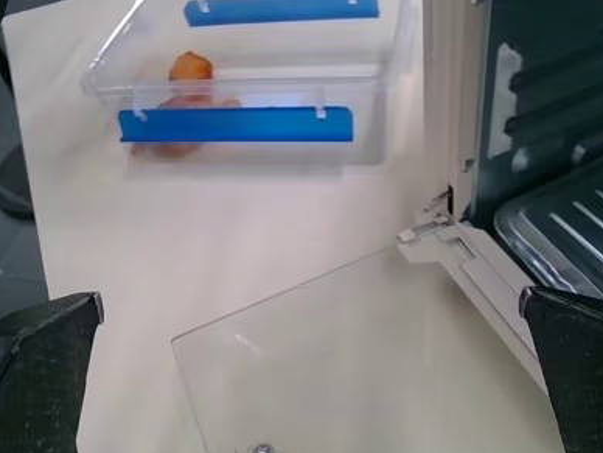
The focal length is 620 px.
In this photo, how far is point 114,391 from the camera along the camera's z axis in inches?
11.87

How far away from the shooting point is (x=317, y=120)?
36.0 centimetres

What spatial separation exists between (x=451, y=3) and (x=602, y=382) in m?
0.18

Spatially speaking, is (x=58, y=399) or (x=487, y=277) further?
(x=487, y=277)

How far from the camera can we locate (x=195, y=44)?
491 mm

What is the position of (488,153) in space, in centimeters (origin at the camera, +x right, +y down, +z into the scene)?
(8.3, -3.2, 27.8)

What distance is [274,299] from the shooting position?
0.33 meters

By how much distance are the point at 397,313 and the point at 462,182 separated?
0.236 ft

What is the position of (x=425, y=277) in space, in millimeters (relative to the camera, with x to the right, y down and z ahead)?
(64, 27, 322)

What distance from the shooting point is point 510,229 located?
0.29 metres

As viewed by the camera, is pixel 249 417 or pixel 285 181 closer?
pixel 249 417

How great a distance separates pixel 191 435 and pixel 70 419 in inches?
8.04

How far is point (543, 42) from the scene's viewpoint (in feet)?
0.81

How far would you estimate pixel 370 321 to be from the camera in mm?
307

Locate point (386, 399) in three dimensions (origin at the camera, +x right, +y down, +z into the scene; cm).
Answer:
(3.8, 7.8, 27.5)

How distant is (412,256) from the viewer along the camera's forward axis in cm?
29.2

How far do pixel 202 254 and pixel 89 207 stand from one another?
3.97 inches

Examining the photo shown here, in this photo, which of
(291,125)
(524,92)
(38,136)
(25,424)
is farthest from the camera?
(38,136)

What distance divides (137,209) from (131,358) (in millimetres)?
119

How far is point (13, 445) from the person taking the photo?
2.66 inches

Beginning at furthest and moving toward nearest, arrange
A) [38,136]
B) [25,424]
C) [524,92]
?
1. [38,136]
2. [524,92]
3. [25,424]

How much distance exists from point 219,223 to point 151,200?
5.7cm

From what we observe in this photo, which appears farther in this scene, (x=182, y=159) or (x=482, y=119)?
(x=182, y=159)
